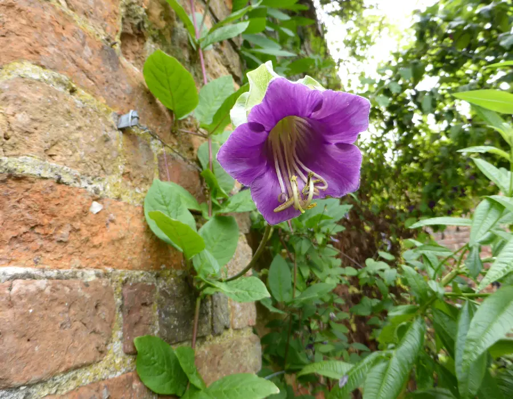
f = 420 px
Out of the flower center and the green leaf at (171, 83), the one further from the camera is the green leaf.
Of the two, the green stem at (254, 256) and the flower petal at (285, 102), the farther is the green stem.
The length of the flower petal at (285, 102) is about 1 inch.
